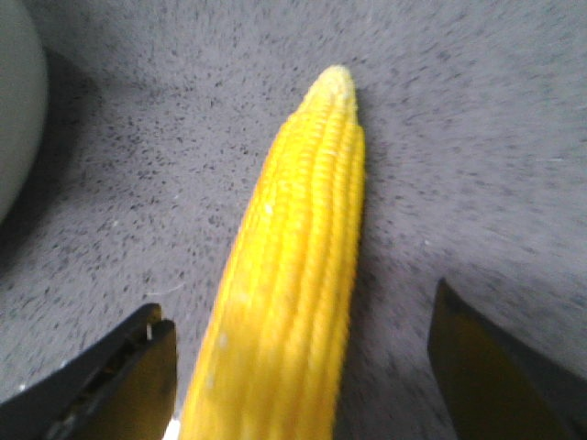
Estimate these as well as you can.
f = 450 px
For a straight-on approach to the yellow corn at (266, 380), shift the end effector 1.1 centimeters left and 2.9 centimeters down.
For the fingertips to be even with the yellow corn, the arm must advance 1.6 centimeters.
